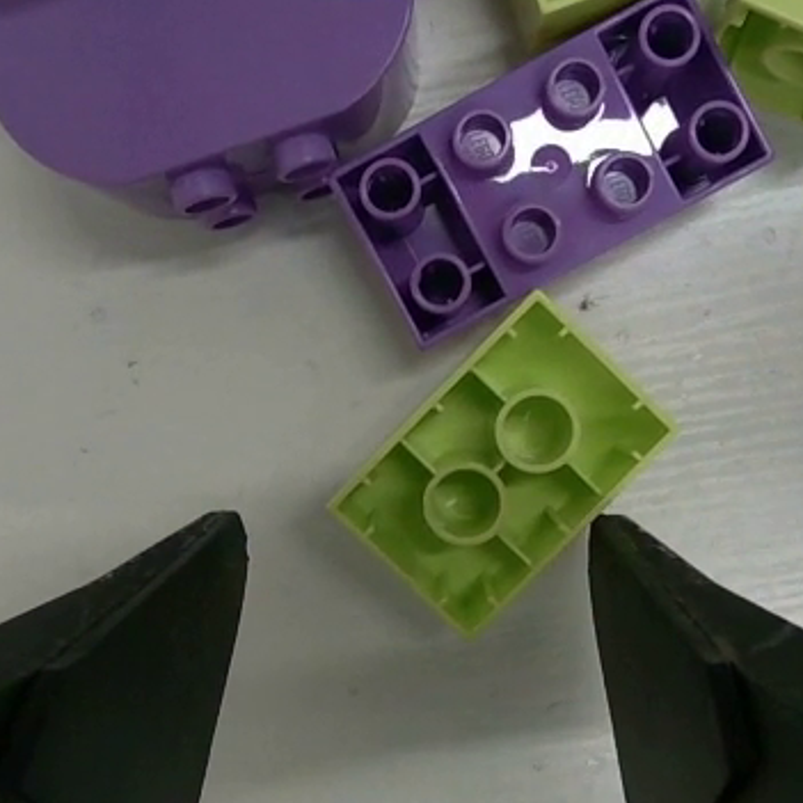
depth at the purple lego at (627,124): 14 centimeters
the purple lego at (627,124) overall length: 6 centimeters
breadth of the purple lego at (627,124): 3 centimeters
